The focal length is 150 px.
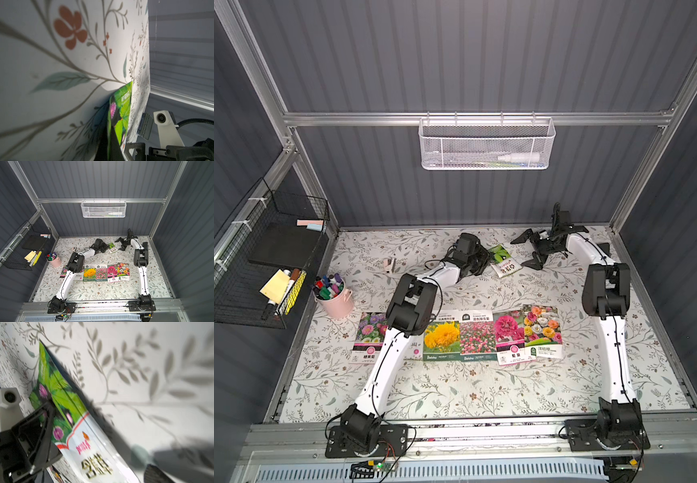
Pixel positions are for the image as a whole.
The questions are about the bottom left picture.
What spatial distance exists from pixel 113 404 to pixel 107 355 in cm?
3.2

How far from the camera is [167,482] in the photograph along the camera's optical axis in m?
0.087

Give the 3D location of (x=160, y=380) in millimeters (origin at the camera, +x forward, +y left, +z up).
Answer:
(71, -22, 9)

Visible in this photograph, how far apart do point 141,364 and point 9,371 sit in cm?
33.8

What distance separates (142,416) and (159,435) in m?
0.012

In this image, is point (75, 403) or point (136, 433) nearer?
point (136, 433)

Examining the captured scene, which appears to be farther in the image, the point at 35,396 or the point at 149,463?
the point at 35,396

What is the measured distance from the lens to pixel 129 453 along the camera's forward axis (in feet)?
0.390

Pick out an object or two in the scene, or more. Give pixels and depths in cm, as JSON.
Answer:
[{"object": "green-leaved seed packet", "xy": [76, 424], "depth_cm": 14.4}]

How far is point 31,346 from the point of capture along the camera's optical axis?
0.148 meters

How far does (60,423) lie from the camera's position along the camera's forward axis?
0.552ft

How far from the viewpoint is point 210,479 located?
0.082 m

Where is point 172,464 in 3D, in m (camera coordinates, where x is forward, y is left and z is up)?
(0.093, -0.034, -0.031)

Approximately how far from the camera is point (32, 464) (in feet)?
0.569

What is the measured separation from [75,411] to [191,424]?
0.287ft

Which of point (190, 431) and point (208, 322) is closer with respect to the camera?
point (208, 322)

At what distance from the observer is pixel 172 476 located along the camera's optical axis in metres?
0.099

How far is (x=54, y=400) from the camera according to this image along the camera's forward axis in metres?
0.155
